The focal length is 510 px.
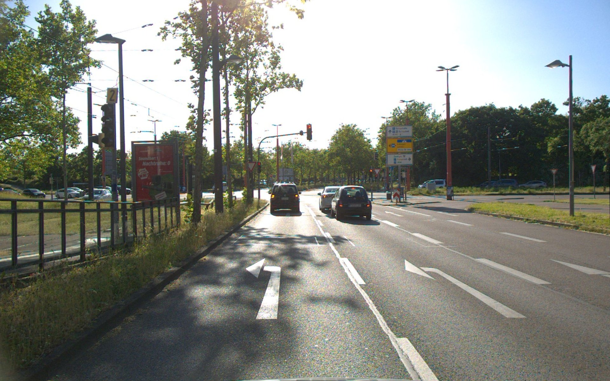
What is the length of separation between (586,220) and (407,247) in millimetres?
9294

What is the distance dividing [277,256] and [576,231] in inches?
448

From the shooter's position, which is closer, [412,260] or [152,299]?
[152,299]

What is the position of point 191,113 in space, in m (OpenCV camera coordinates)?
(-3.37, -2.00, 14.61)

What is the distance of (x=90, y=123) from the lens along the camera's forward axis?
37.8 metres

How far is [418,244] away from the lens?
1410cm

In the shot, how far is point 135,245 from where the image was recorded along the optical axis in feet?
37.9

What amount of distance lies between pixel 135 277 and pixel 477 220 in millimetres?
18621

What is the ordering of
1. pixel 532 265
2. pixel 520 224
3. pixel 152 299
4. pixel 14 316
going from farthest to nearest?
pixel 520 224, pixel 532 265, pixel 152 299, pixel 14 316

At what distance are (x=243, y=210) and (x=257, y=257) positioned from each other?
15717 mm

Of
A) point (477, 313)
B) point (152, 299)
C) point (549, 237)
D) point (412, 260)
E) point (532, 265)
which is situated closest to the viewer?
point (477, 313)

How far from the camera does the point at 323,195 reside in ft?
99.1

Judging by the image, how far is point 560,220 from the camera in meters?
20.0

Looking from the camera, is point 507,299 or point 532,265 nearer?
point 507,299

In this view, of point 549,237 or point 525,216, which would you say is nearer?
point 549,237

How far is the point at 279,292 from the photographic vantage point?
7612 mm

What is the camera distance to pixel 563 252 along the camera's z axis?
12161mm

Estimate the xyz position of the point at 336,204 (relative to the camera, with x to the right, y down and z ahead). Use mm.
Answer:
(1245, 777, 24060)

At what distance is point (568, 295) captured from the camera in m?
7.51

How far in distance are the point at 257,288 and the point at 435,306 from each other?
2.64 metres

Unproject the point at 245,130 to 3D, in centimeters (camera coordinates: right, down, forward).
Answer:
(-420, -355, 3354)

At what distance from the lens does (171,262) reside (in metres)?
9.16

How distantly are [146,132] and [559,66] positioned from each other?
2720 cm
